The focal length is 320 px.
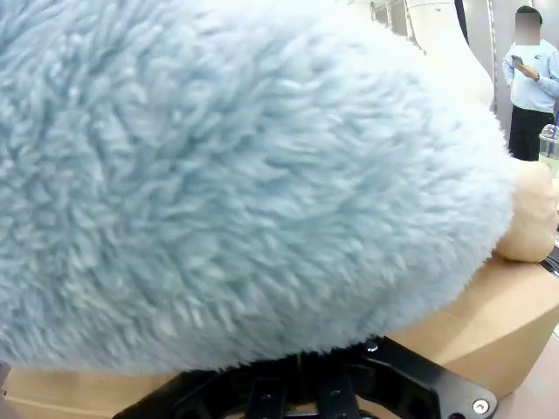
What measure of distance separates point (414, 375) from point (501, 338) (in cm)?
9.7

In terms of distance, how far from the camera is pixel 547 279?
0.16 meters

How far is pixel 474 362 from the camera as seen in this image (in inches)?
5.05

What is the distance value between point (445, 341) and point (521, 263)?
10.9cm

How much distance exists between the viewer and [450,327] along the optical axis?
0.465 ft

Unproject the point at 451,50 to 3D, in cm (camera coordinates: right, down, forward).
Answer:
(34.3, -32.3, 49.9)

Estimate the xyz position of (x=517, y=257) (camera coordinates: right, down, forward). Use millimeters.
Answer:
(173, 32, 180)

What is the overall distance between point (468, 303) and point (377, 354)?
0.359 ft

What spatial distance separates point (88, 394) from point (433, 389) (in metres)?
0.15

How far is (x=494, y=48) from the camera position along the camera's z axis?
2.50 meters

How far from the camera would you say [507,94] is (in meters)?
2.55

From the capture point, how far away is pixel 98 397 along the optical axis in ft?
0.38

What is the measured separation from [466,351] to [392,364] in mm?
79

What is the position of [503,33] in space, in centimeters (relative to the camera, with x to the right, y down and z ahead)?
(236.3, -188.4, 228.7)

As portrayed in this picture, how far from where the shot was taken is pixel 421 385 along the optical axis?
0.07 m

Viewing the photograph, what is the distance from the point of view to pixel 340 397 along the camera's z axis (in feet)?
0.24

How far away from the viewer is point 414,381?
0.239 ft

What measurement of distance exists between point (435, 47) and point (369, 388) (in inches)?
24.32
